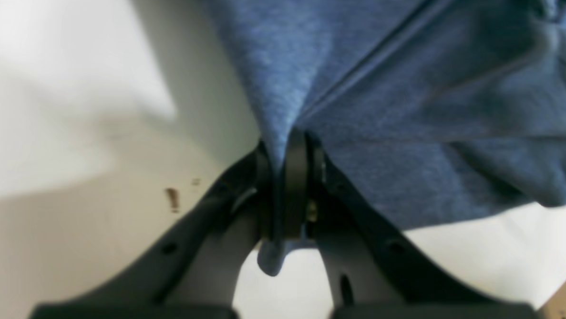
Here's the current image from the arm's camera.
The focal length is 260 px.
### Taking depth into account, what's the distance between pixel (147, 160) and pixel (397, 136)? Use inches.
~4.5 inches

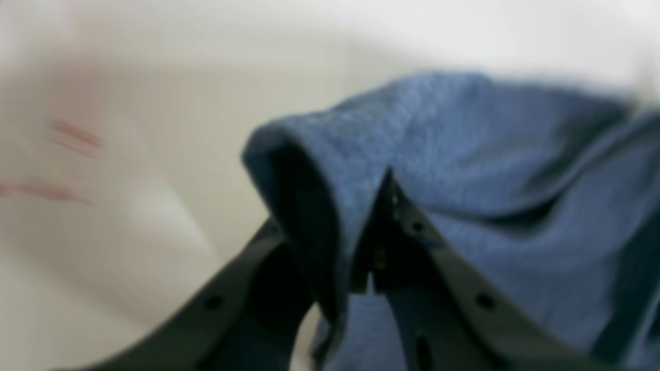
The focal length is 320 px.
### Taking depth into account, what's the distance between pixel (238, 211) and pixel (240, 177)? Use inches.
~1.0 inches

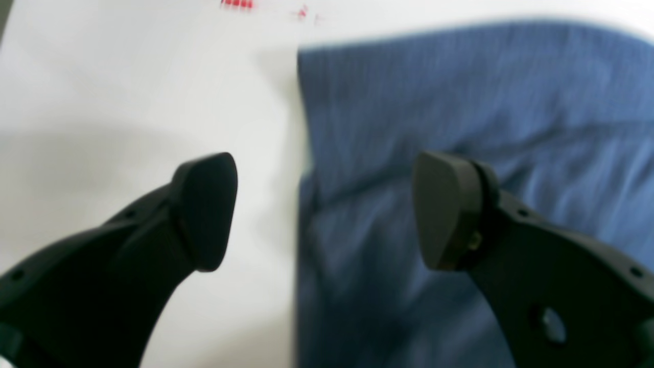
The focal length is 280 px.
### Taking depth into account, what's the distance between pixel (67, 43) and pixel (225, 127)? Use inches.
~4.9 inches

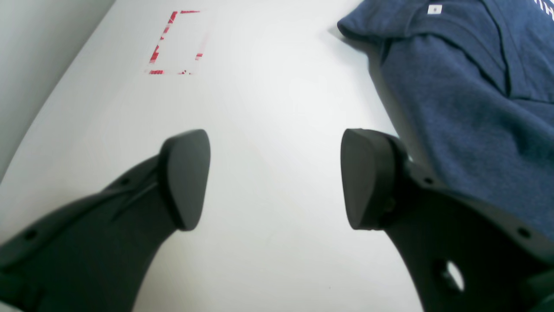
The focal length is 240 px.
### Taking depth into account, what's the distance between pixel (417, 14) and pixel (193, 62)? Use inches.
~11.8 inches

